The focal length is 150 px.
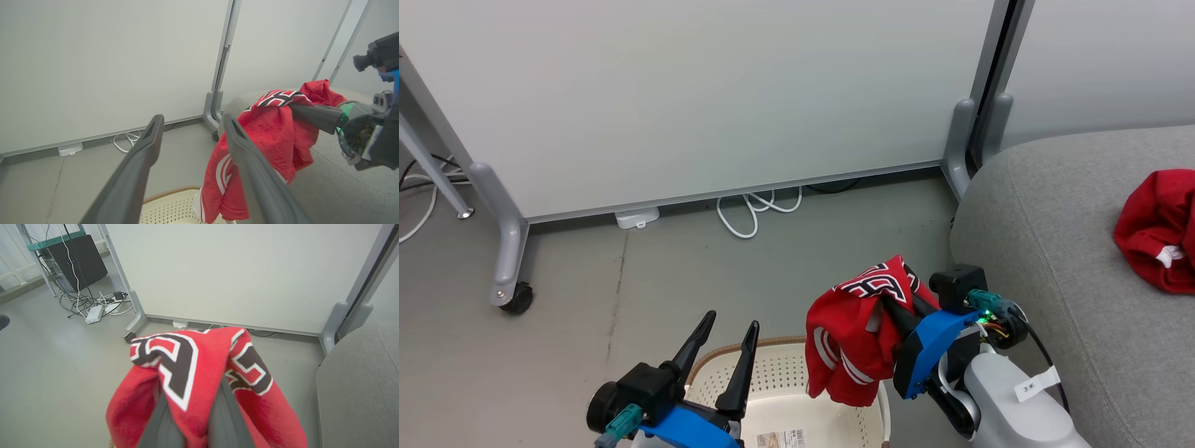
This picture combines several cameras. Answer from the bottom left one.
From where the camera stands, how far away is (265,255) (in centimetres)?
52.6

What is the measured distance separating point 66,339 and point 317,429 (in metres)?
1.390

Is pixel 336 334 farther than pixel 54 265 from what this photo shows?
No

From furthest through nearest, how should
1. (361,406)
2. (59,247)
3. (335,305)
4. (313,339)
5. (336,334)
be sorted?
(59,247) → (313,339) → (336,334) → (335,305) → (361,406)

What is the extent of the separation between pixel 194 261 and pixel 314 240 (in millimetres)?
414

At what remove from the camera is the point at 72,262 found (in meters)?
1.513

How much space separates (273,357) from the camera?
0.689 m

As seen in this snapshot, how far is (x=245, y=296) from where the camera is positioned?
65.1 centimetres

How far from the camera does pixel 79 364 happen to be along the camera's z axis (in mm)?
804

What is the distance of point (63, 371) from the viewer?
0.777m

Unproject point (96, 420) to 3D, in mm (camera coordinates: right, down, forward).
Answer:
(-389, 329, 569)

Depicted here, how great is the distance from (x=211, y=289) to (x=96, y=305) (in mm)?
1036

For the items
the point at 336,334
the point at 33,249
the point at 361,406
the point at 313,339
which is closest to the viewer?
the point at 361,406

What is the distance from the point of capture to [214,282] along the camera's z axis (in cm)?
65.7

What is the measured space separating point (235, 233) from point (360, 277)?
440 mm

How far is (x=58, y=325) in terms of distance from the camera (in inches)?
44.66

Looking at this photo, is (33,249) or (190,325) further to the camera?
(33,249)

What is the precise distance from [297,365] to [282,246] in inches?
18.58

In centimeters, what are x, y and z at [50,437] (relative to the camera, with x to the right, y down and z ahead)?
(-55.4, 38.9, 53.5)

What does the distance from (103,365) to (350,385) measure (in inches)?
36.71

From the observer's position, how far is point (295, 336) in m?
0.767

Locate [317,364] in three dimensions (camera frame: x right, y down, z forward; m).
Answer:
(0.510, 0.124, 0.634)
